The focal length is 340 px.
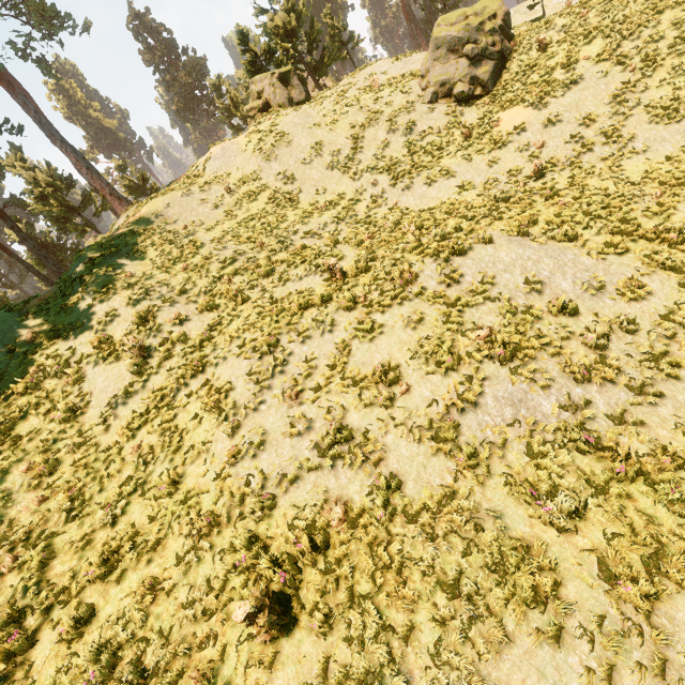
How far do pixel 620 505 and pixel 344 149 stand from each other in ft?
60.5

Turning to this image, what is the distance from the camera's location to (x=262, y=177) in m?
18.5

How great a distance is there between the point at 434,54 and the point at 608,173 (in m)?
11.0

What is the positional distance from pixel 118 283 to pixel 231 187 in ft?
27.7

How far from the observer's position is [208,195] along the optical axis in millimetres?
18250

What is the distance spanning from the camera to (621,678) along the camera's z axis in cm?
405

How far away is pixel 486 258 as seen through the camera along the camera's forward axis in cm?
1005

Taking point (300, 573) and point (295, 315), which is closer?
point (300, 573)

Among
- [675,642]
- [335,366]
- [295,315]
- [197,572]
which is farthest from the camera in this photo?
[295,315]

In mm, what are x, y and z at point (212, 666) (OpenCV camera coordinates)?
(-1851, 4608, 4875)

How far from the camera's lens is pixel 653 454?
20.0 feet

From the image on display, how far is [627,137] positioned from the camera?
44.0 feet

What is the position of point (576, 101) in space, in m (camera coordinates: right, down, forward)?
(10.13, -10.45, 14.84)

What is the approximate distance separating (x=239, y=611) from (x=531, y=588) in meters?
4.05

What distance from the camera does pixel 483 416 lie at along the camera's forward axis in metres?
7.05

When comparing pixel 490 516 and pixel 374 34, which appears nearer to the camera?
pixel 490 516

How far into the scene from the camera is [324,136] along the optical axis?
733 inches

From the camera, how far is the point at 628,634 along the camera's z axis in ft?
14.1

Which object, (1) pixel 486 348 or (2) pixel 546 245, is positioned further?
(2) pixel 546 245

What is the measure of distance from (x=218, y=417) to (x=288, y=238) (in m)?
9.33

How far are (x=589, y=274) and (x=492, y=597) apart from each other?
848 cm

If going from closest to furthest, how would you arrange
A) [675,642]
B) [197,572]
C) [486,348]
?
1. [675,642]
2. [197,572]
3. [486,348]

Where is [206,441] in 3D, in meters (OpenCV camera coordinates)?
(-3.29, 2.39, 8.26)
